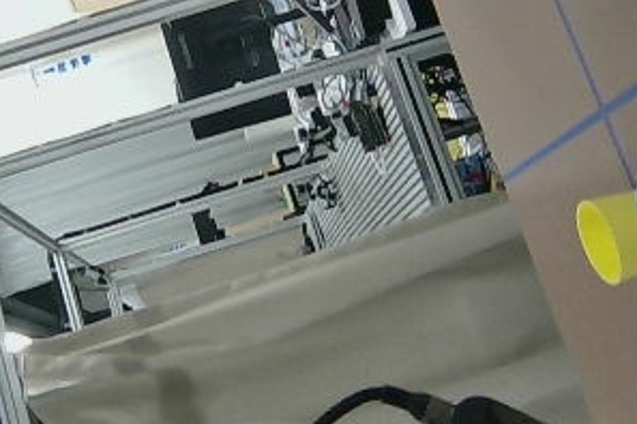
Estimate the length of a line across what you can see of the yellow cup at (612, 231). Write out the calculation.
True size ≈ 7.4 cm
Opposite edges: (599, 197), (630, 278)
Apparent size = sqrt((630 - 599)^2 + (278 - 197)^2) = 87 px
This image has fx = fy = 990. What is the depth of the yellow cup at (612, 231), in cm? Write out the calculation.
Distance from the camera = focal length * true size / apparent size = 990 * 7.4 / 87 = 84.2 cm
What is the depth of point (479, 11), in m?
1.276
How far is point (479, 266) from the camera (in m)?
1.920
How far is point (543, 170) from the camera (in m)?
1.222
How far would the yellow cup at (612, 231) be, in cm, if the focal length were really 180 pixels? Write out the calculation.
Distance from the camera = focal length * true size / apparent size = 180 * 7.4 / 87 = 15.3 cm
